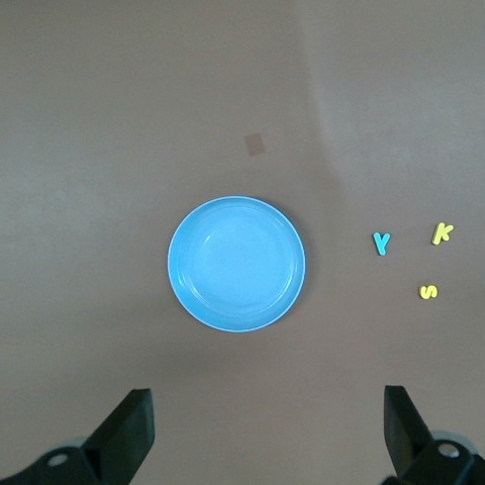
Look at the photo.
Distance between end-effector fingertips and the blue plate at <236, 257> in inches?
approx. 16.7 inches
